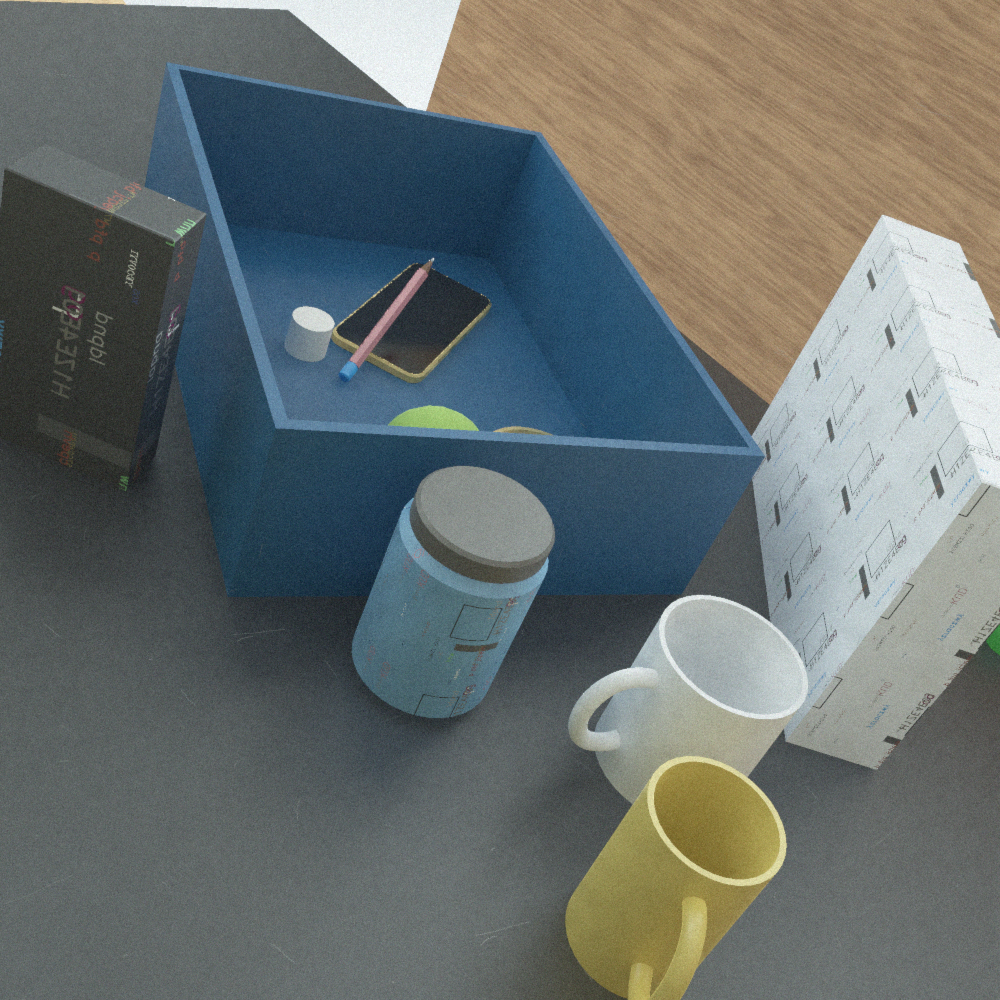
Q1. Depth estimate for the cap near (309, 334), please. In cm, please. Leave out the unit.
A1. 84.2

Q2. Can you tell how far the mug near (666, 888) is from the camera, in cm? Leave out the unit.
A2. 52.2

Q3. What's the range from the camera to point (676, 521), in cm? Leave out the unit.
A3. 75.1

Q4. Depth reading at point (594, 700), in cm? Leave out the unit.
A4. 61.6

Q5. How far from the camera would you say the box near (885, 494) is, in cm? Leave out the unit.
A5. 70.9

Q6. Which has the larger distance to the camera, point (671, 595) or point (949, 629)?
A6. point (671, 595)

